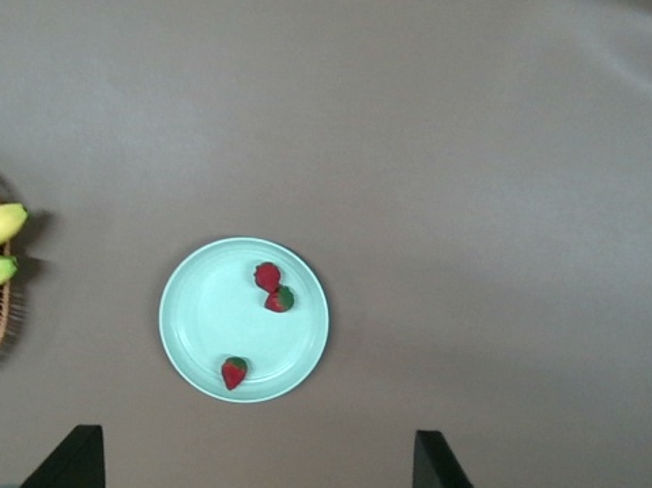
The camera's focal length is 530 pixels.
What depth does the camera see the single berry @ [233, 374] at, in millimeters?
615 mm
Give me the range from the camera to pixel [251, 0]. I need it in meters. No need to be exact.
0.61 m
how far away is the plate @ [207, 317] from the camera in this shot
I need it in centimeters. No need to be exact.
63 cm
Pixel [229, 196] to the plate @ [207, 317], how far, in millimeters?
149 mm
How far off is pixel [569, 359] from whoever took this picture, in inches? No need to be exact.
26 in
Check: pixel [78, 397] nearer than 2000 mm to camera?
Yes
